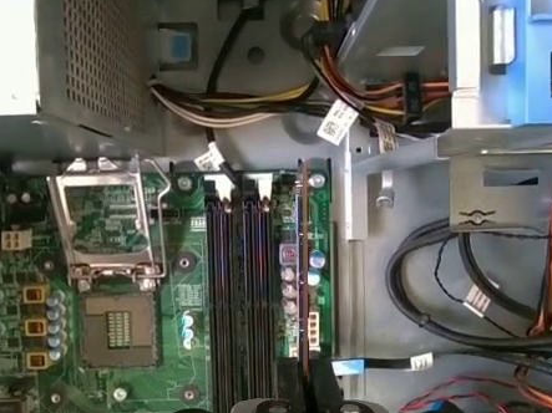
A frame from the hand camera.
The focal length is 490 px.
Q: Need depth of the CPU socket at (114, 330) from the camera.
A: ~0.268 m
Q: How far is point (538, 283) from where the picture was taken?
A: ~0.281 m
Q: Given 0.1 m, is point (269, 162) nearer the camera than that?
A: no
